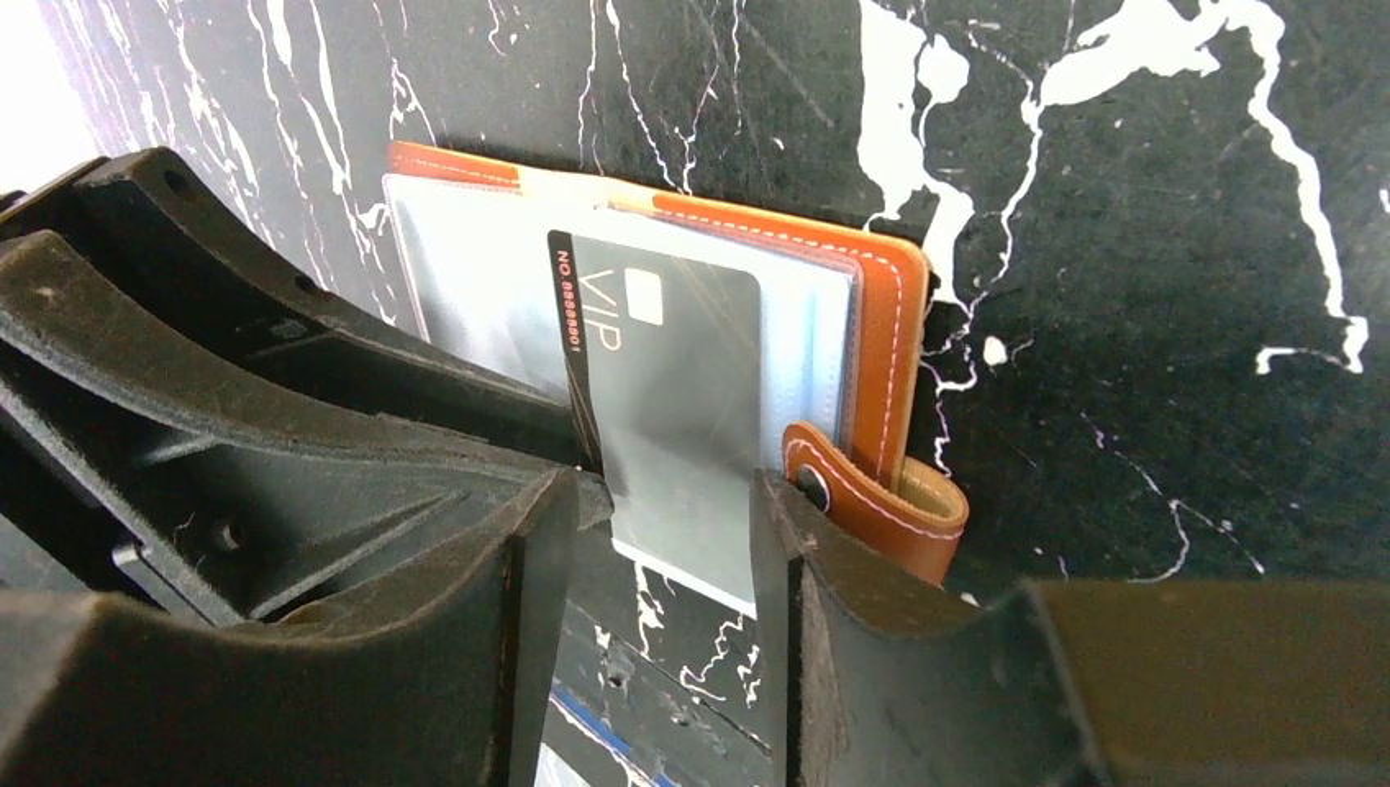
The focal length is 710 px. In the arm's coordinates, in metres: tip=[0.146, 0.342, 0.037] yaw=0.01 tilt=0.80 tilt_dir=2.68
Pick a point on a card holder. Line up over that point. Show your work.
Card holder: at (887, 328)
Where the gripper would land: (700, 457)
Gap right in the picture ≈ 0.037 m
Gap up in the picture ≈ 0.041 m
Picture right, in the arm's axes = (cos(yaw), sin(yaw)) = (cos(0.01), sin(0.01)) = (1.000, 0.010)
Picture up, in the arm's axes = (-sin(yaw), cos(yaw)) = (-0.010, 1.000)
Move = gap right · picture right + gap up · picture up = 0.037 · (1.000, 0.010) + 0.041 · (-0.010, 1.000) = (0.037, 0.041) m
New position = tip + move = (0.146, 0.342) + (0.037, 0.041) = (0.183, 0.383) m
Length of the move = √(0.037² + 0.041²) = 0.055 m
Lined up before moving (within 0.02 m)? 0.055 ≥ 0.02, so no
